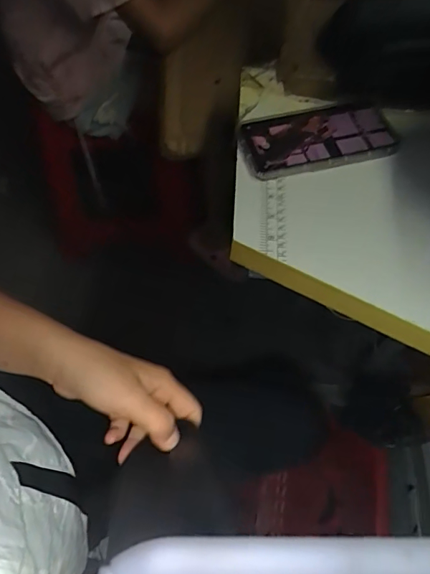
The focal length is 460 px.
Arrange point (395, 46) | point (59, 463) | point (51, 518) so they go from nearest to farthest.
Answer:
point (51, 518) < point (59, 463) < point (395, 46)

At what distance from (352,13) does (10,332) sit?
20.05 inches

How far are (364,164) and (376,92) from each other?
3.91 inches

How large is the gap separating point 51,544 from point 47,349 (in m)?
0.163

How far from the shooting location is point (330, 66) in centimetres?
55.5

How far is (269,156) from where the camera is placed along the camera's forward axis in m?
0.487

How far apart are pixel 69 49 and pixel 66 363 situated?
631 millimetres

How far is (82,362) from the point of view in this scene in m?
0.322

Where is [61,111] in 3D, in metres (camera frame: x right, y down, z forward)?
(-0.285, -0.325, 0.847)

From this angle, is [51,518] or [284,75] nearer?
[51,518]

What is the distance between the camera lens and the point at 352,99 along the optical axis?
1.782ft

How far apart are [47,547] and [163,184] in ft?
2.398

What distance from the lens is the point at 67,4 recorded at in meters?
0.659

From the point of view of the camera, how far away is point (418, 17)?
51.0 centimetres

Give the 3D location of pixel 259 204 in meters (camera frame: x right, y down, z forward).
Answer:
(0.050, -0.093, 0.514)

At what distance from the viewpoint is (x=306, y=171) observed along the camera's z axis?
488 millimetres

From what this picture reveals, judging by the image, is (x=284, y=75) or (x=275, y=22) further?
(x=275, y=22)

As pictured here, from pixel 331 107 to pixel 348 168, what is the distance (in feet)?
0.280

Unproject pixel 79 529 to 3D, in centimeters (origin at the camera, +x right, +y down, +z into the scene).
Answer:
(-12.3, 22.0, 41.5)

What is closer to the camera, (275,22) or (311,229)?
(311,229)

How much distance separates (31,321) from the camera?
0.345 m

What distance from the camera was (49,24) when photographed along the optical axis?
2.370 ft

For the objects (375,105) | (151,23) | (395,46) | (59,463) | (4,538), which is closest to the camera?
(4,538)
